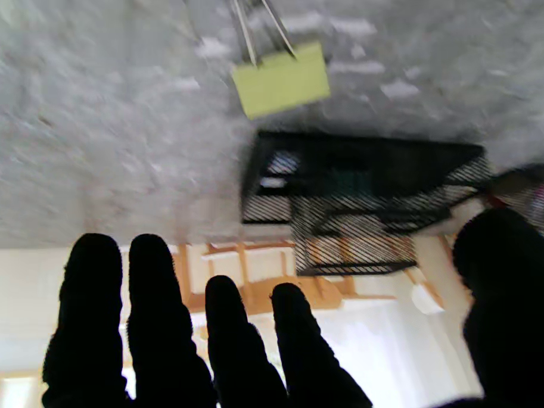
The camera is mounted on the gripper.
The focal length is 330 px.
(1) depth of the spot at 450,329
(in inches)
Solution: The spot at 450,329 sits about 20.0 in away.
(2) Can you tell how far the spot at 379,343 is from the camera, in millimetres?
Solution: Roughly 477 mm.
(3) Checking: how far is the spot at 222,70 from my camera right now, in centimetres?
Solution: The camera is 18.8 cm from the spot at 222,70.
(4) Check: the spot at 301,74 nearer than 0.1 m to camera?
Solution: no
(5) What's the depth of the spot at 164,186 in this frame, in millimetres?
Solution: I'd estimate 324 mm.
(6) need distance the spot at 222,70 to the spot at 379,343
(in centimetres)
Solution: The distance is about 44.5 cm.
